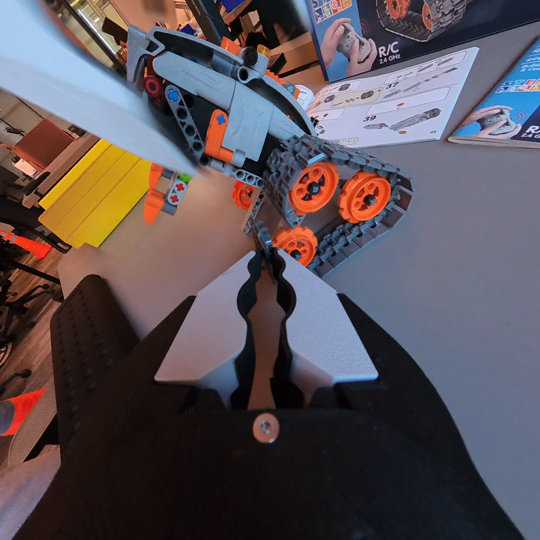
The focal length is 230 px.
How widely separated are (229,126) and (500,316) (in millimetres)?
172

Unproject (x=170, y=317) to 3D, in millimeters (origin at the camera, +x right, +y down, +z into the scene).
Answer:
(-37, 18, 84)

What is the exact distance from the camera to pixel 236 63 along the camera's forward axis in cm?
11.9

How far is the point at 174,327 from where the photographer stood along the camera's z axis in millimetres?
80

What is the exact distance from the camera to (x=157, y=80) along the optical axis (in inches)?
4.29

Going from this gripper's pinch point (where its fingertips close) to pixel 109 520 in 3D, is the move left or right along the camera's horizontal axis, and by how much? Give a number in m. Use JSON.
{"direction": "left", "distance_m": 0.026}

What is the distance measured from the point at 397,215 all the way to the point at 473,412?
0.388 feet

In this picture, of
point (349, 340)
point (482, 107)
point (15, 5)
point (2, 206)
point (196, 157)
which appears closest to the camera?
point (15, 5)

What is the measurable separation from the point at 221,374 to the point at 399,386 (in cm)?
5.0

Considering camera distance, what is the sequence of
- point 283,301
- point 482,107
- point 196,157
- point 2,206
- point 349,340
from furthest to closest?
point 2,206 → point 482,107 → point 196,157 → point 283,301 → point 349,340

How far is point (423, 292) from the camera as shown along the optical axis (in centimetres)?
13.5

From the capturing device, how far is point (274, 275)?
0.438 ft

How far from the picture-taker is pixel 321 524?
3.8 centimetres

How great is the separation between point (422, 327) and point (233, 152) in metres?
0.147

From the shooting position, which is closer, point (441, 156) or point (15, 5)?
point (15, 5)

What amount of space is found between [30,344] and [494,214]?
130.45 inches

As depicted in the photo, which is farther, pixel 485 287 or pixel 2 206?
pixel 2 206

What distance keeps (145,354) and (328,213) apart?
17.9 centimetres

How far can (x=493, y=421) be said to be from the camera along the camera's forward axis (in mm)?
97

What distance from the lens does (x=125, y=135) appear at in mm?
61

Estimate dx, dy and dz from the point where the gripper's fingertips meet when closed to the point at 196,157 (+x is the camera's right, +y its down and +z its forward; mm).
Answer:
(-41, -52, -22)

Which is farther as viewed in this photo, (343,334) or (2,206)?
(2,206)

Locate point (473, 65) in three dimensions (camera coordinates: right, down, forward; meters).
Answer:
(0.186, -0.187, 0.207)

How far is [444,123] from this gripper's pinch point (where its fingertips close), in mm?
186

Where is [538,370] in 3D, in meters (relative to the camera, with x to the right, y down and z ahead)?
(0.115, 0.043, 0.097)

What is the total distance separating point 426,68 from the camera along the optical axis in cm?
23.5

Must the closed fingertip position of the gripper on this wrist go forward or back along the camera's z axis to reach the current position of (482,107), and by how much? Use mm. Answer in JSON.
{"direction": "forward", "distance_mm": 20}
